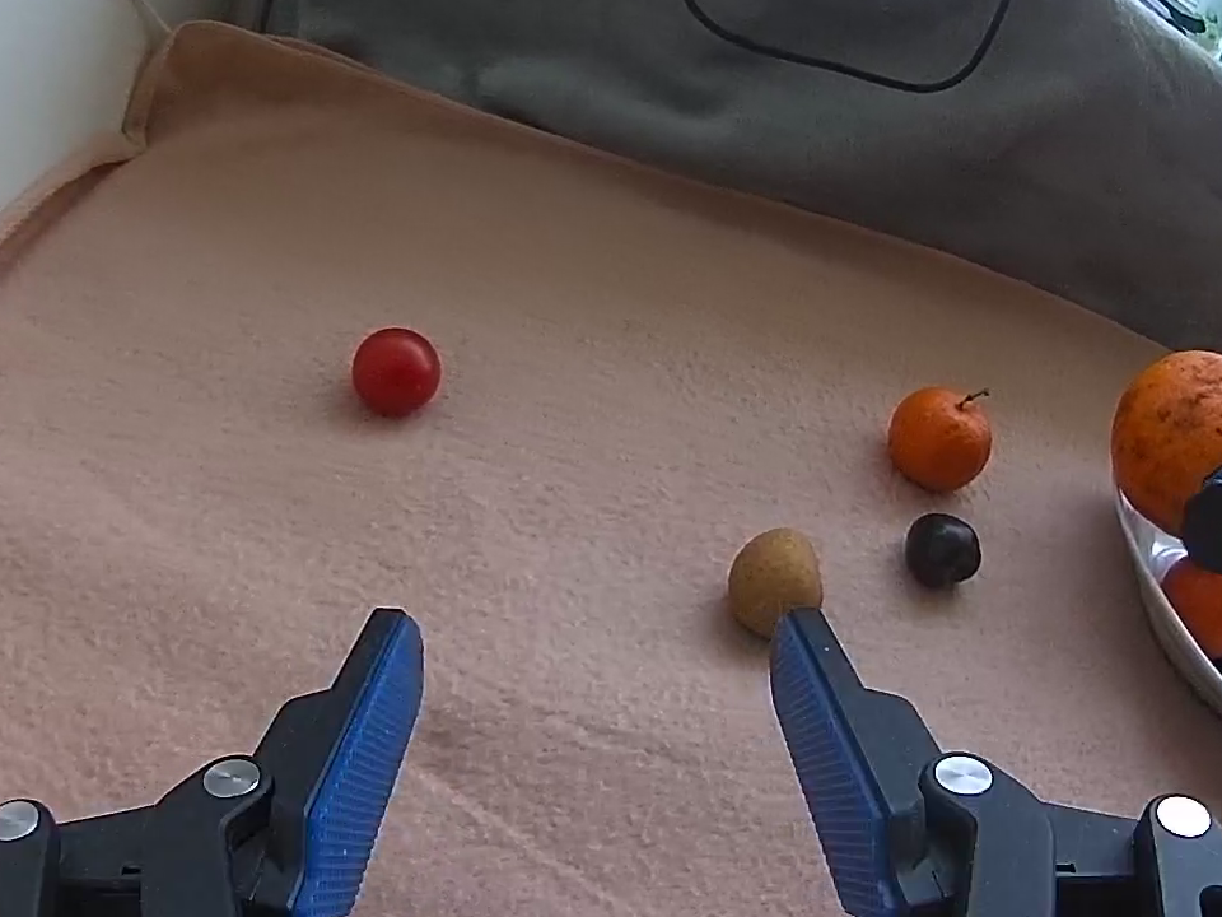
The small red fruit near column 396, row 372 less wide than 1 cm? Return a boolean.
False
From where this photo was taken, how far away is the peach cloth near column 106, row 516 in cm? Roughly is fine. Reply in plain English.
About 16 cm from the camera.
